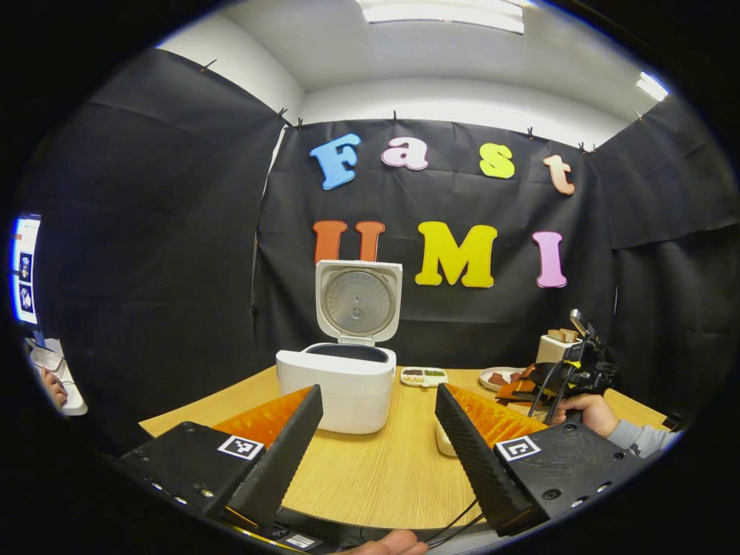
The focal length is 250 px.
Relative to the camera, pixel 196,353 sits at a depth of 75cm.
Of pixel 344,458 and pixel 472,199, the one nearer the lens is pixel 344,458.
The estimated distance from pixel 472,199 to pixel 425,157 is 32cm.
